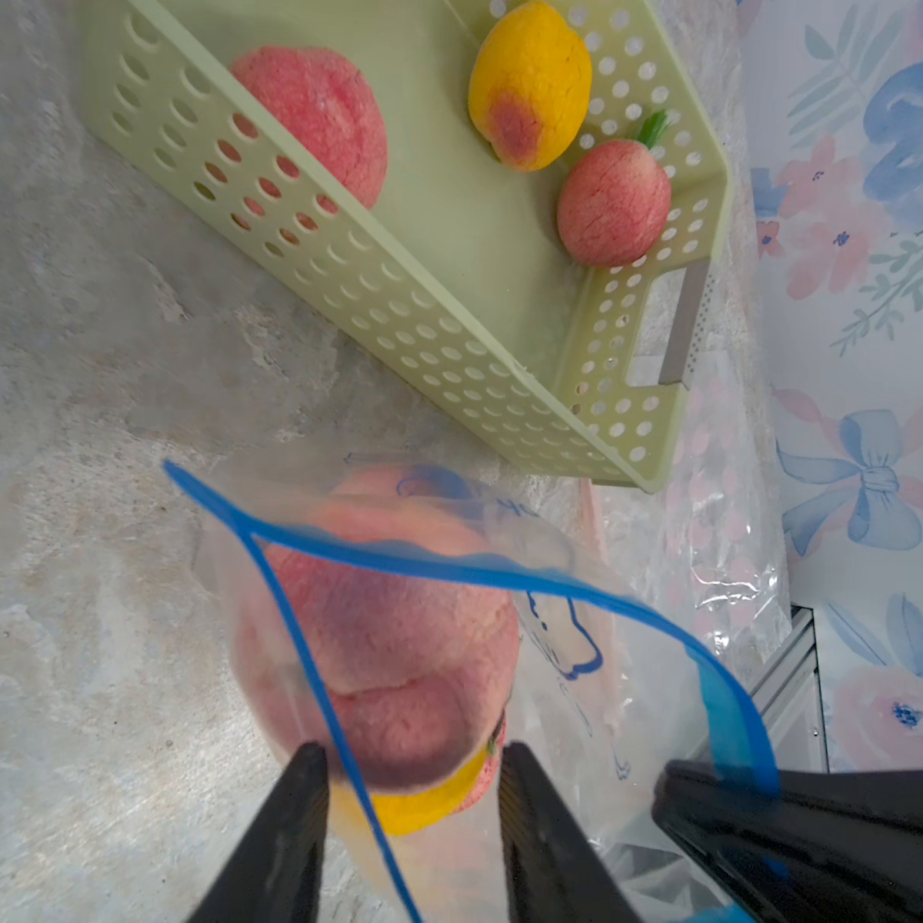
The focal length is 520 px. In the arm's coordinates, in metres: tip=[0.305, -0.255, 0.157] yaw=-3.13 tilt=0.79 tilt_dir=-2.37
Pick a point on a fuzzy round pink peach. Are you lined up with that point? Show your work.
Fuzzy round pink peach: pixel (306, 84)
Where the gripper would land if lowered vertically: (377, 734)
Offset right in the picture ≈ 0.012 m (measured in the arm's xy plane; from this camera angle, the point appears left of the landing spot)
Offset up in the picture ≈ 0.174 m
Picture right, in the arm's axes = (cos(yaw), sin(yaw)) = (cos(-3.13), sin(-3.13)) = (-1.000, -0.012)
Picture up, in the arm's axes = (-sin(yaw), cos(yaw)) = (0.012, -1.000)
Move = offset right · picture right + offset up · picture up = 0.012 · (-1.000, -0.012) + 0.174 · (0.012, -1.000) = (-0.010, -0.174) m
Goal = tip + move = (0.305, -0.255) + (-0.010, -0.174) = (0.295, -0.429) m
Length of the move = √((-0.010)² + (-0.174)²) = 0.174 m
Lined up (within 0.02 m)? 0.174 ≥ 0.02, so no
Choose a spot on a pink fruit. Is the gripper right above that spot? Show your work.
Pink fruit: pixel (619, 190)
Where the gripper would land if lowered vertically: (377, 734)
Offset right in the picture ≈ 0.212 m
Offset up in the picture ≈ 0.212 m
Picture right, in the arm's axes = (cos(yaw), sin(yaw)) = (cos(-3.13), sin(-3.13)) = (-1.000, -0.012)
Picture up, in the arm's axes = (-sin(yaw), cos(yaw)) = (0.012, -1.000)
Move = offset right · picture right + offset up · picture up = 0.212 · (-1.000, -0.012) + 0.212 · (0.012, -1.000) = (-0.209, -0.215) m
Goal = tip + move = (0.305, -0.255) + (-0.209, -0.215) = (0.096, -0.470) m
Length of the move = √((-0.209)² + (-0.215)²) = 0.300 m
Lined up (within 0.02 m)? 0.300 ≥ 0.02, so no
